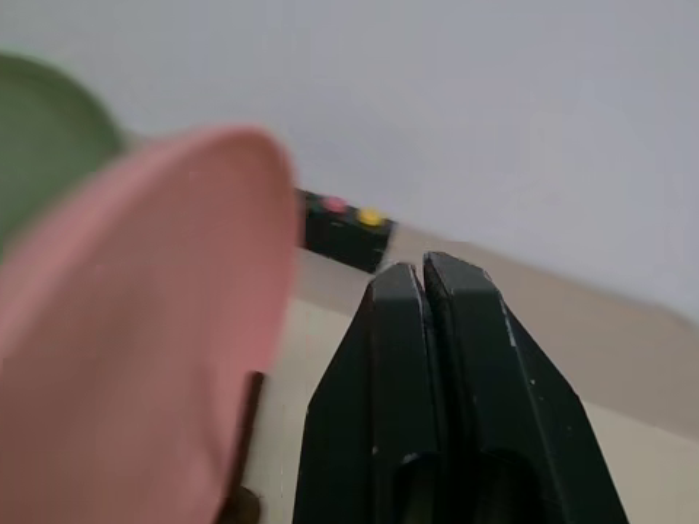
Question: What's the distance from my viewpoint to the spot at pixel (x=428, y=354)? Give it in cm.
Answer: 7.6 cm.

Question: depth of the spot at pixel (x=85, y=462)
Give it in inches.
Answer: Somewhere near 5.3 in.

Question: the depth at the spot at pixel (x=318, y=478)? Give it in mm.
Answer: It's about 60 mm away.

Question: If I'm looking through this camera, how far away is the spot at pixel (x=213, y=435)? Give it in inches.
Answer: Estimated at 8.6 in.

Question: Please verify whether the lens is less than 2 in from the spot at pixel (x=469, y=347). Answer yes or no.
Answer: no

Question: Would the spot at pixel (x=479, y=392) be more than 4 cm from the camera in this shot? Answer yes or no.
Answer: yes

